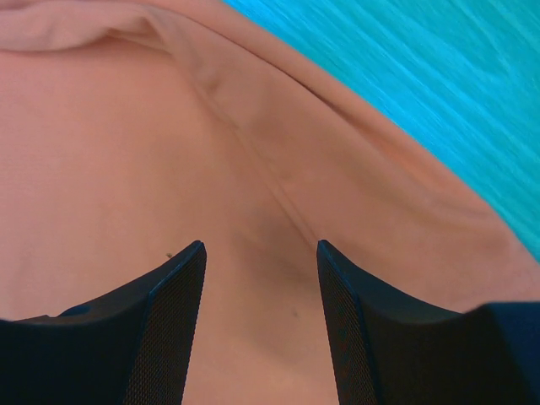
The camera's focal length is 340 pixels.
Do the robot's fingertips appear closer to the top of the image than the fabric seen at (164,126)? No.
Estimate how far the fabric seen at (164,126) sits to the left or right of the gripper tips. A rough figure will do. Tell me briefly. That's 5 centimetres left.
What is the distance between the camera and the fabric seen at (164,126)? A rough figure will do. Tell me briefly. That's 18 centimetres.
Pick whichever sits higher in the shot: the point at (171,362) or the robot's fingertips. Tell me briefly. In the shot, the robot's fingertips appear higher than the point at (171,362).
